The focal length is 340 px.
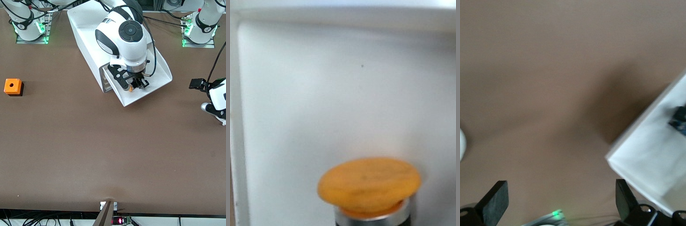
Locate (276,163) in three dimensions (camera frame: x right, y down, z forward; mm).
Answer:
(-30, 23, 162)

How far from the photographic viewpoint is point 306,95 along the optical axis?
0.497 ft

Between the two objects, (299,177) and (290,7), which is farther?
(299,177)

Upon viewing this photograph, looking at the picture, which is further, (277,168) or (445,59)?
(277,168)

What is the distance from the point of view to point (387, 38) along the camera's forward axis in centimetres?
13.6

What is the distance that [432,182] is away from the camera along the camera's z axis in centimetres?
14.3

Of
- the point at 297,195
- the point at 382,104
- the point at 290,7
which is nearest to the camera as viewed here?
the point at 290,7

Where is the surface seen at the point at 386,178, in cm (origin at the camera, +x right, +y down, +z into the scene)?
(1.6, 2.5, 12.6)

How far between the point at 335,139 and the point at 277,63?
0.040m

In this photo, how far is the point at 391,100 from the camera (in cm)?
14.1

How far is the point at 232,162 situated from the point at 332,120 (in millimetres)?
48

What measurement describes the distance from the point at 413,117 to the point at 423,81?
15 mm

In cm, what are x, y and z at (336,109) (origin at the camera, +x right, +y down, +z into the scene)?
(-0.2, -0.1, 14.9)

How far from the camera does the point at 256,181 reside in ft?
0.536

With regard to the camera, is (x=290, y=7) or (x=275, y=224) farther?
(x=275, y=224)

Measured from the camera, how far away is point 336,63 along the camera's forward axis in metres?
0.145

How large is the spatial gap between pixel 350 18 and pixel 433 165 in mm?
68

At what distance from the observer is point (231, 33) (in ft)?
0.484

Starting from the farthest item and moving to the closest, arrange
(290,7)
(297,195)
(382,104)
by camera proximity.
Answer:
(297,195) > (382,104) > (290,7)

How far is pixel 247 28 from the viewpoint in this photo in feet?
0.485

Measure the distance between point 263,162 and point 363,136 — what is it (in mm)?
48

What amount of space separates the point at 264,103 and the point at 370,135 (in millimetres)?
48

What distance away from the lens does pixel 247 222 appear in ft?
0.541
